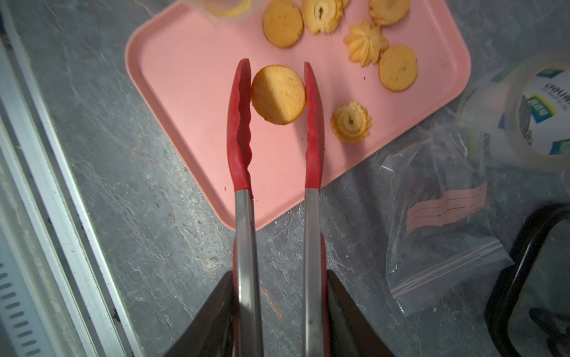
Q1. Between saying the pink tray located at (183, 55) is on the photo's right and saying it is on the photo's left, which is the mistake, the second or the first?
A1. the first

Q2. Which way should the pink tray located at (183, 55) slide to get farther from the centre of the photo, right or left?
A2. left

